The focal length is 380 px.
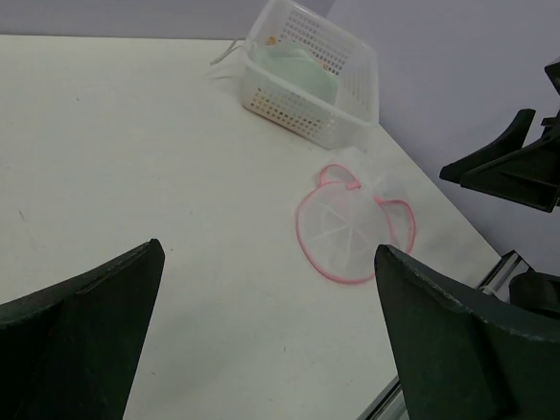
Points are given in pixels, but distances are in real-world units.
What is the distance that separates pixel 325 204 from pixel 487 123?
406mm

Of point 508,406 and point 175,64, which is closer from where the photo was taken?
point 508,406

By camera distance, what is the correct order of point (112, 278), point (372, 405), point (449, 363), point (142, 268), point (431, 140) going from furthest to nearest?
1. point (431, 140)
2. point (372, 405)
3. point (142, 268)
4. point (112, 278)
5. point (449, 363)

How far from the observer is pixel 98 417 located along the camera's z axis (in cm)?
10.1

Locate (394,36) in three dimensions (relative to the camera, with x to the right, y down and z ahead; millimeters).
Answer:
(261, -394, 843)

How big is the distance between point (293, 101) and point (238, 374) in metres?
0.427

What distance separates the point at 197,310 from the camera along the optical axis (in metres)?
0.426

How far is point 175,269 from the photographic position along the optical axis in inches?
17.43

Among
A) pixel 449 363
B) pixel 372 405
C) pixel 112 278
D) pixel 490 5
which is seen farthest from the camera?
pixel 490 5

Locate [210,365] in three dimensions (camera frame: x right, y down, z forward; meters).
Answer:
(-0.073, 0.164, 0.396)

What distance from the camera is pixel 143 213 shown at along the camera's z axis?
1.537ft

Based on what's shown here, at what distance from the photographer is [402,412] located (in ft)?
1.506

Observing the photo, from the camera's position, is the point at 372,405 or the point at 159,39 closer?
the point at 372,405

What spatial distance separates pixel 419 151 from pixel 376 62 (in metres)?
0.227

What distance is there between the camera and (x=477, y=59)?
0.737 metres

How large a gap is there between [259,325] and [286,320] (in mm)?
37

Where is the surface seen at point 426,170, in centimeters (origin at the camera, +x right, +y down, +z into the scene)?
(34.5, -9.4, 87.9)

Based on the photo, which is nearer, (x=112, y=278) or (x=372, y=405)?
(x=112, y=278)

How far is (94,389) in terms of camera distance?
0.324ft

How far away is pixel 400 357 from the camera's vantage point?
0.120 meters

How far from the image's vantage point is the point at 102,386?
10.3 centimetres

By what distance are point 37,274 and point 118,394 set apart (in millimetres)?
327

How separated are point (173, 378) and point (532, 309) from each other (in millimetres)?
471
